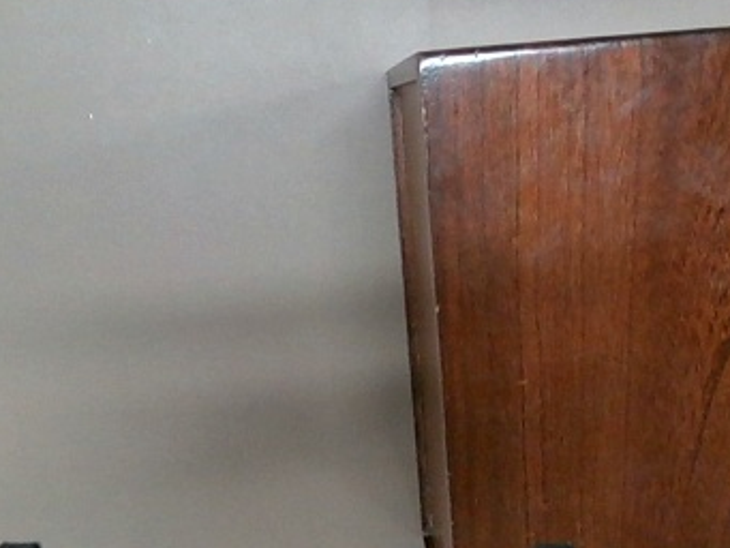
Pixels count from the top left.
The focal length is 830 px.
> What's the distance to pixel (345, 397) from the camera position?
~0.600 m
> Which one is more in the foreground, pixel (161, 16) or pixel (540, 88)?
pixel (540, 88)
> What distance is pixel (527, 3) from the camera at?
~0.552 m
